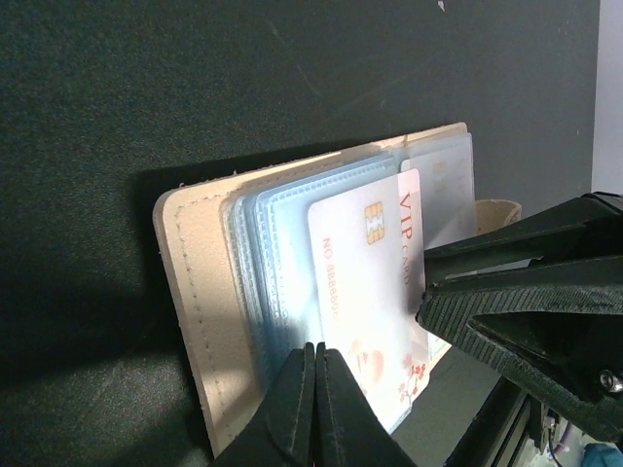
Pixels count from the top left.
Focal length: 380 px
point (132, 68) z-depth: 7.2 cm
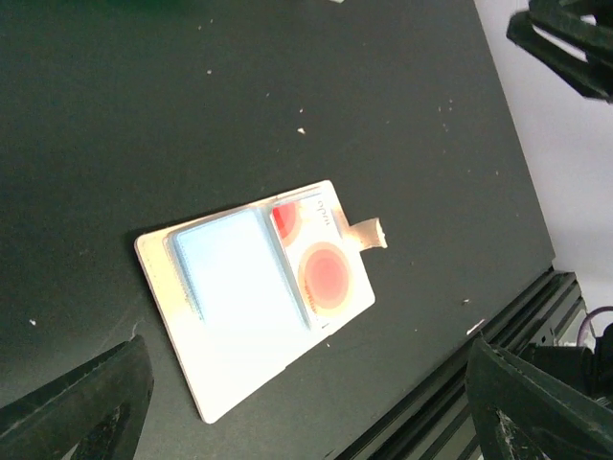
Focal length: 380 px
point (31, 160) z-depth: 17.3 cm
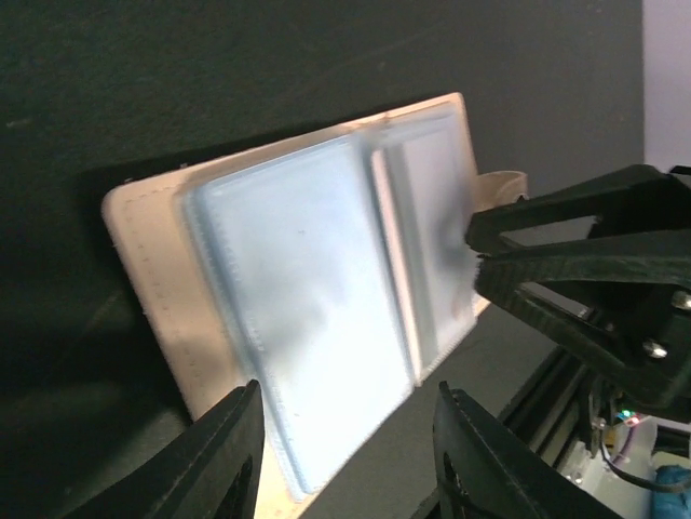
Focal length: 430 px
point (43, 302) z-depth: 8.2 cm
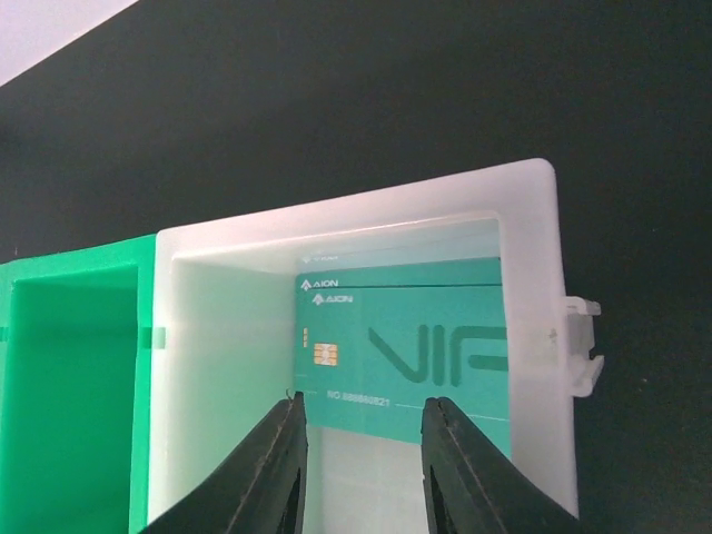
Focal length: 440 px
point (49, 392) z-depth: 21.1 cm
